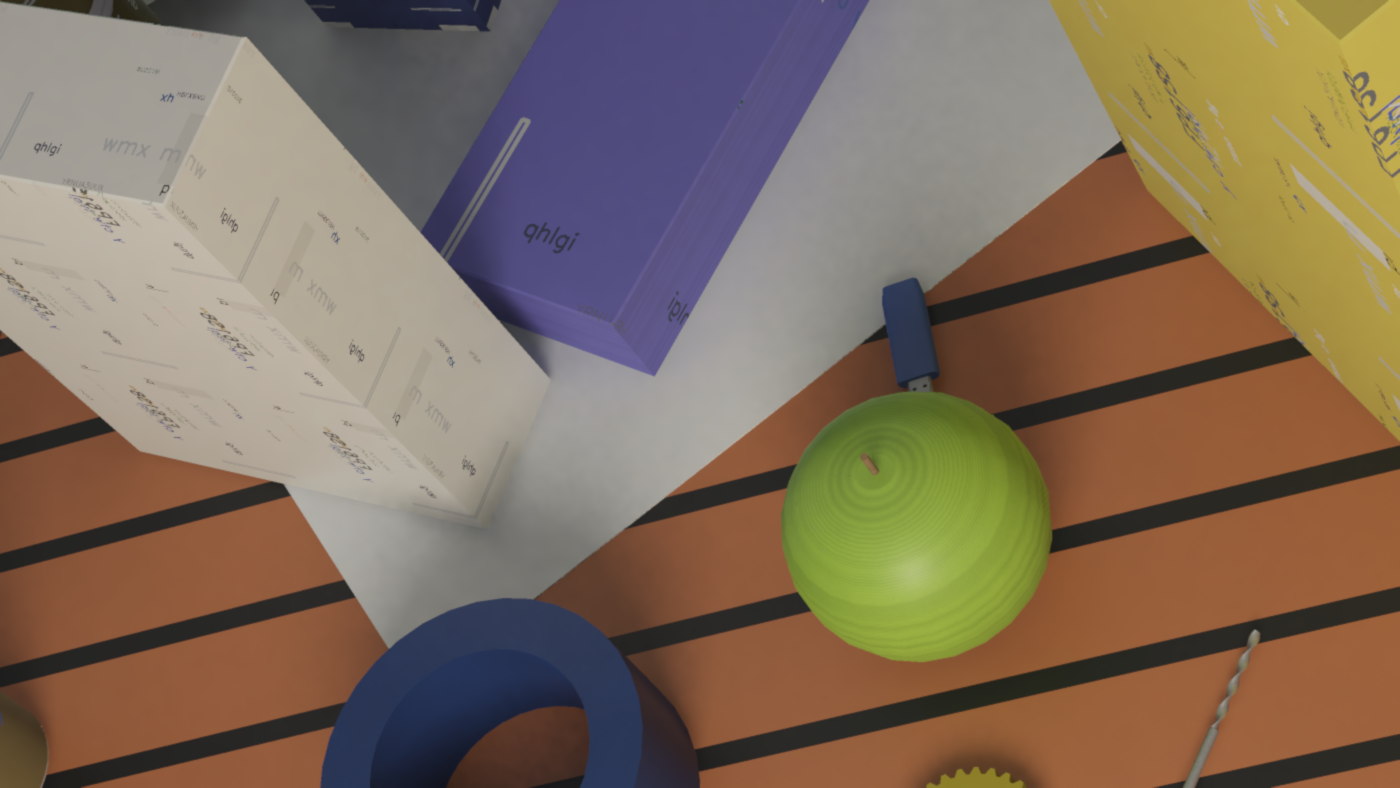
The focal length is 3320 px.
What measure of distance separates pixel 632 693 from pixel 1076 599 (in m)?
0.143

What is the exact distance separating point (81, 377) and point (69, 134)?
0.183 metres

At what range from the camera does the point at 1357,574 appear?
1.011 meters

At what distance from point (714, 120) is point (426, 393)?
14.0 cm

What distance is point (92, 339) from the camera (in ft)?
3.635

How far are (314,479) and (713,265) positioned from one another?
0.159 meters

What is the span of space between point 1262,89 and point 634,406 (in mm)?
355

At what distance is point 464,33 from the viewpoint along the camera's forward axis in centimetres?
125.0

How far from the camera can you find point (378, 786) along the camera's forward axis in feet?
3.473

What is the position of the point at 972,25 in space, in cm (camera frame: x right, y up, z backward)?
(9.5, 12.9, -116.2)

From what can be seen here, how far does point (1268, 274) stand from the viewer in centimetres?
101.7

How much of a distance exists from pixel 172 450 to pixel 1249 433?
39.3 cm

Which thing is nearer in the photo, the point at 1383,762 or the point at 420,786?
the point at 1383,762

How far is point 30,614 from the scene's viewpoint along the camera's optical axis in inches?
47.25

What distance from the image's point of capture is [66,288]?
42.01 inches

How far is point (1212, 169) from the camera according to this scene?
974 millimetres

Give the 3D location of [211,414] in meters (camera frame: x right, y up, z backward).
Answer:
(-0.167, -0.007, -1.137)

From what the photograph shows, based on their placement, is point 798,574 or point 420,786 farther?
point 420,786

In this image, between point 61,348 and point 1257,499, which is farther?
point 61,348

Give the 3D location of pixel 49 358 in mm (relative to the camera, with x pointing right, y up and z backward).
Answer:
(-225, 12, -1148)

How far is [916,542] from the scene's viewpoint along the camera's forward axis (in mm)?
991
